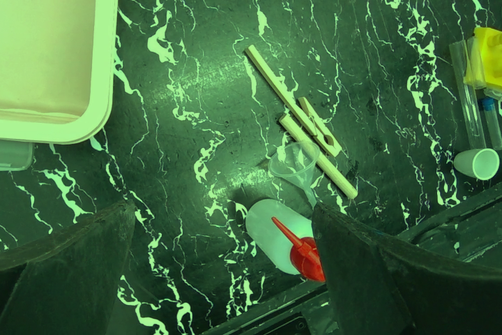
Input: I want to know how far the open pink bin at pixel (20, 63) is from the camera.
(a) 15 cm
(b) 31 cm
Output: b
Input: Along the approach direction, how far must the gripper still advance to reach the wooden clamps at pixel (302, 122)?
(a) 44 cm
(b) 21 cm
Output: b
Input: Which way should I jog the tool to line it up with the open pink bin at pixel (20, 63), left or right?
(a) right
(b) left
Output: b
